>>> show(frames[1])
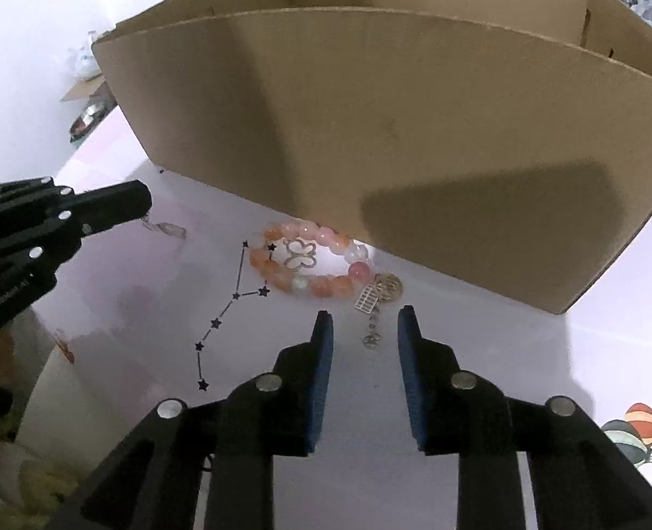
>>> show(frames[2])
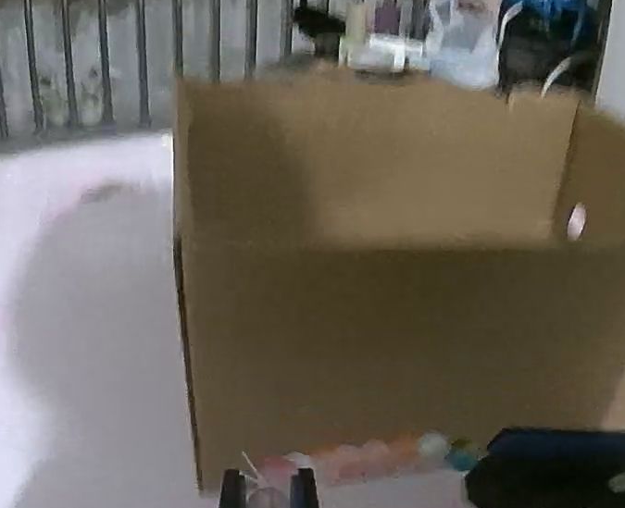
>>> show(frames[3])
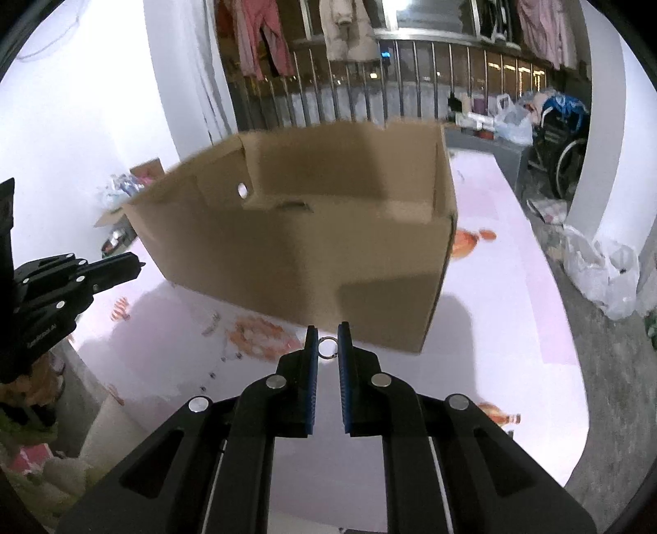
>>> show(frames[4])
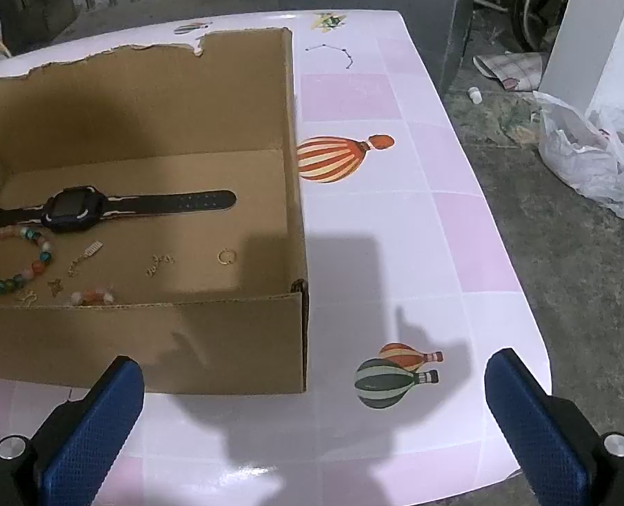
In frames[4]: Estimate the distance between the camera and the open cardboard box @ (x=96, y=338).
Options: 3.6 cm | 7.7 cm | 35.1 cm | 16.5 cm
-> 16.5 cm
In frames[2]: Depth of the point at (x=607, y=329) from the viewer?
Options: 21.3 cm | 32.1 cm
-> 21.3 cm
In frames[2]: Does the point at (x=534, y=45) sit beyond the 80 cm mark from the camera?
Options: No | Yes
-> Yes
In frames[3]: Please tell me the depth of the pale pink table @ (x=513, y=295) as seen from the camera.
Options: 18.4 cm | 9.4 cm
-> 18.4 cm
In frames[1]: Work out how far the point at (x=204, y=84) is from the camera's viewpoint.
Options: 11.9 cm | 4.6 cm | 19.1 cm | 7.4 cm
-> 11.9 cm
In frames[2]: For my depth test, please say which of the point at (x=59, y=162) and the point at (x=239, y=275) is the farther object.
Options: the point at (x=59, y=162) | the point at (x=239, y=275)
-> the point at (x=59, y=162)
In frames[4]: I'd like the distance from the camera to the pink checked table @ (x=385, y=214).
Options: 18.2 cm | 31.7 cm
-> 31.7 cm
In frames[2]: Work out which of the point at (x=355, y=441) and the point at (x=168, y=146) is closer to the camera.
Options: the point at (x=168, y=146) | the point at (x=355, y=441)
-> the point at (x=355, y=441)
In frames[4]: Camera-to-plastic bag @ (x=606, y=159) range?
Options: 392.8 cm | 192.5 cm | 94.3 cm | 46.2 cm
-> 94.3 cm
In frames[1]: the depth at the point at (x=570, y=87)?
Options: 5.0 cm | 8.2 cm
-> 5.0 cm
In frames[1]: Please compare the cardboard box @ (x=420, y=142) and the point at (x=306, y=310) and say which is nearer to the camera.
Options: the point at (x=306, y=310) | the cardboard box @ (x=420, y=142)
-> the cardboard box @ (x=420, y=142)
